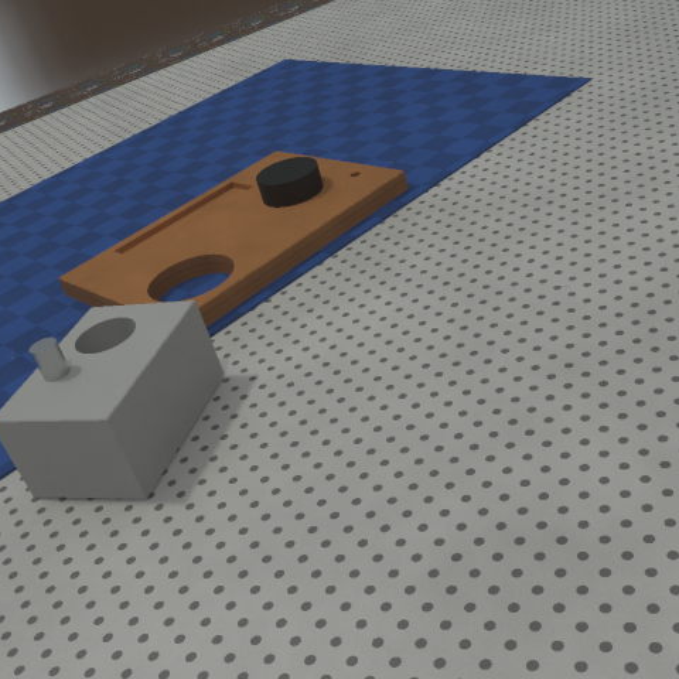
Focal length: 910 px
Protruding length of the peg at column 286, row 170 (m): 0.013
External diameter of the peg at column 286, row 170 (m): 0.034
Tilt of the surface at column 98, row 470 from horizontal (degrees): 90
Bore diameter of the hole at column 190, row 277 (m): 0.043
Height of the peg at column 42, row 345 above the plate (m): 0.013
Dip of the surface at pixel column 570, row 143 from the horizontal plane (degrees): 0
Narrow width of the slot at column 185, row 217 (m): 0.020
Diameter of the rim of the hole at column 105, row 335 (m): 0.024
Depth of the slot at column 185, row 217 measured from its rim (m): 0.004
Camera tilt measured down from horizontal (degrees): 32
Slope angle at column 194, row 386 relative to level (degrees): 90
